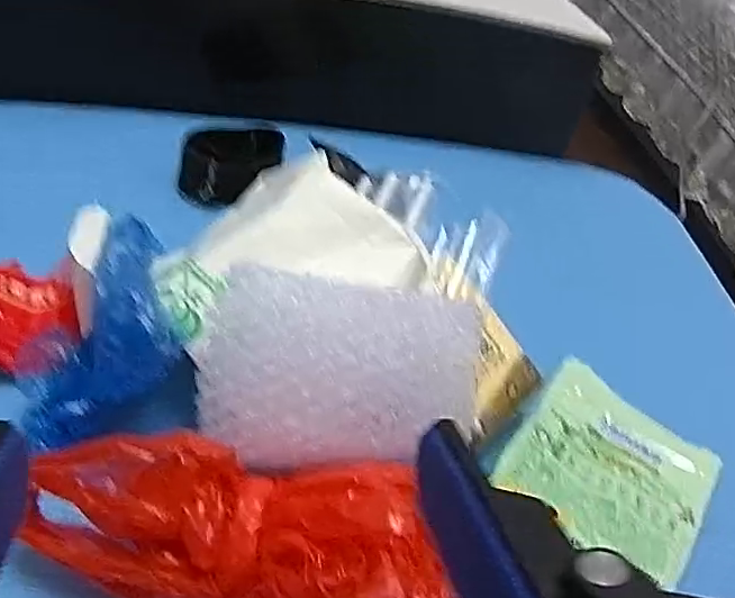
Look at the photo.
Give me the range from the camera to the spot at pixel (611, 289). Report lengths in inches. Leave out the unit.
15.4

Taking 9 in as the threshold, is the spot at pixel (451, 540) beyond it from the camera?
no

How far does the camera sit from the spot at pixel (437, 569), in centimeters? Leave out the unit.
16.7

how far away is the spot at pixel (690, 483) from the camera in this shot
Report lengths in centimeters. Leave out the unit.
29.1

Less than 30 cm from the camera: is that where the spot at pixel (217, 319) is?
yes

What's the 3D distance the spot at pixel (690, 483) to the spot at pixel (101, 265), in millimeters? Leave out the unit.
271

